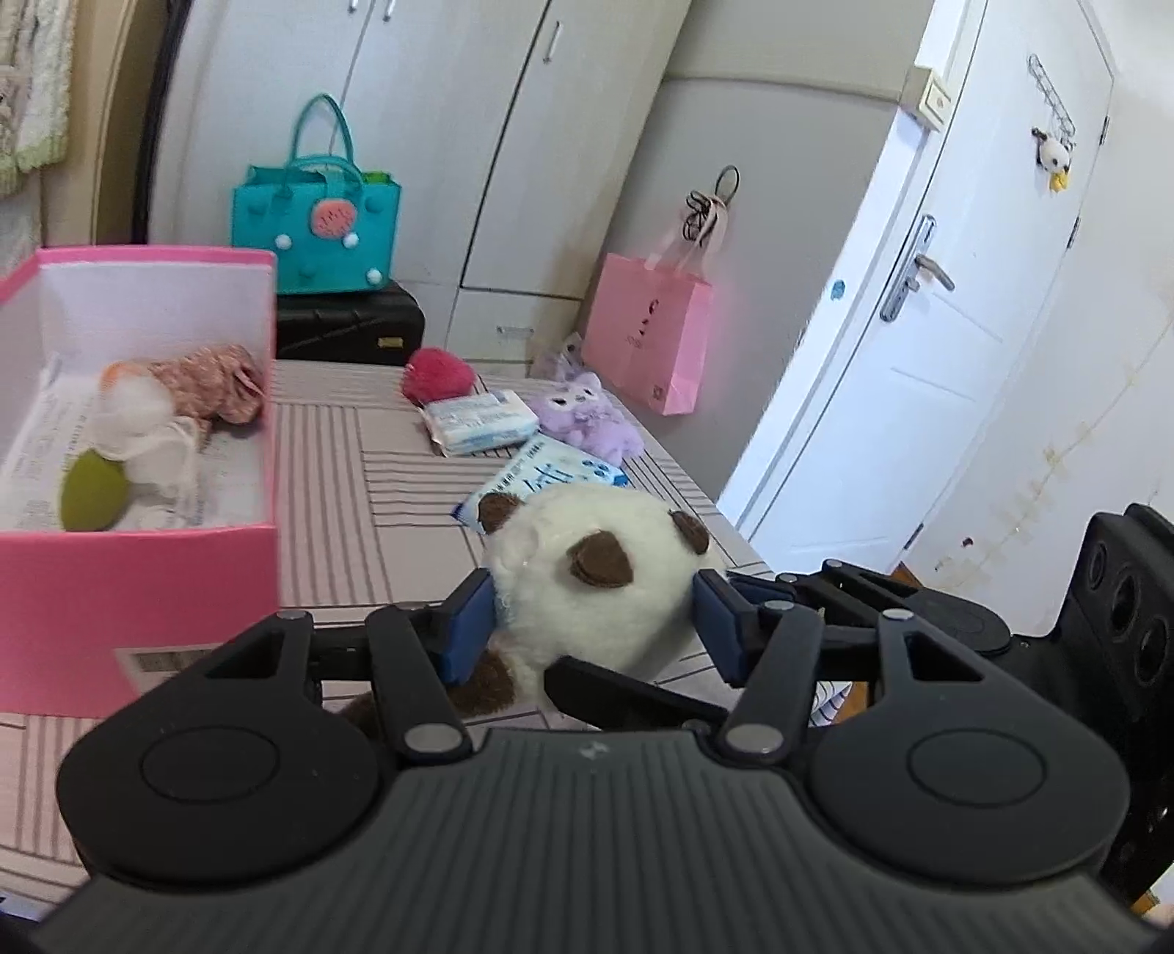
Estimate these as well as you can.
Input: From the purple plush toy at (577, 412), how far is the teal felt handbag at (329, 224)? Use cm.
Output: 62.4 centimetres
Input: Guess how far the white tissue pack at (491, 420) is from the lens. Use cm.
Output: 40.7 centimetres
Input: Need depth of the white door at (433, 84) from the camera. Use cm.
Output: 86.1 centimetres
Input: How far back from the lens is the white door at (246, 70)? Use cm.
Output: 64.8 centimetres
